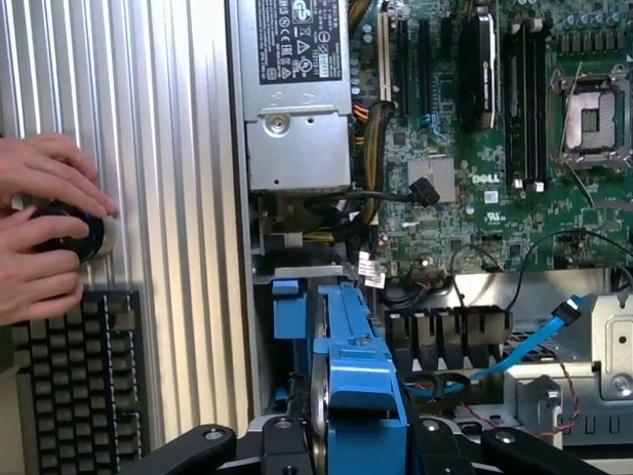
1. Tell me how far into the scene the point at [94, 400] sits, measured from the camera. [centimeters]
39.8 centimeters
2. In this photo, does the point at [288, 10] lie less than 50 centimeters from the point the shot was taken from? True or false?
True
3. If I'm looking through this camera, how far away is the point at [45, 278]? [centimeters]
34.6 centimeters
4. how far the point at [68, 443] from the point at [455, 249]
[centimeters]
43.9 centimeters
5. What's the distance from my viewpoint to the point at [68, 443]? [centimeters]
40.5 centimeters
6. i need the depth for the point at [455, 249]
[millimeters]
400 millimeters
